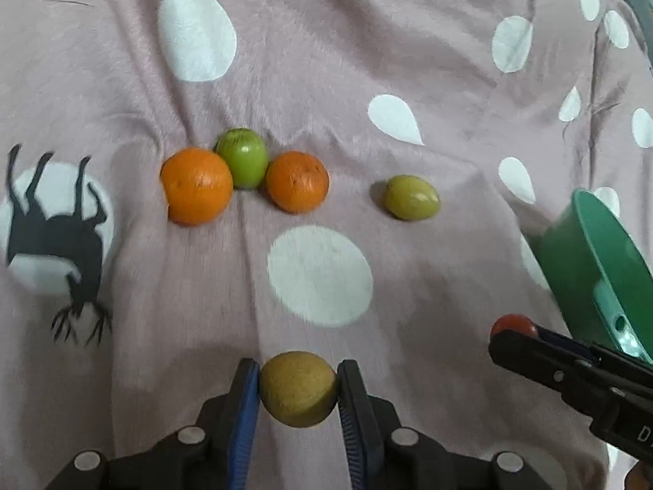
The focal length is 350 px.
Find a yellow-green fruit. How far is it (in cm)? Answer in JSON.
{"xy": [411, 190], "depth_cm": 23.9}
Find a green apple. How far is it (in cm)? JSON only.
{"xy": [244, 156], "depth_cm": 20.2}
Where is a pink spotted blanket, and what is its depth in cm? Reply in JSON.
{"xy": [302, 53], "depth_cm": 23.3}
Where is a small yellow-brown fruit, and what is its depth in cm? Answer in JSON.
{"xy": [298, 388], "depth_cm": 10.4}
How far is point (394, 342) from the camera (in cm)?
20.3
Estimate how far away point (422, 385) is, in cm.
19.1
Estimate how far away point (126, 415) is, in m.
0.12
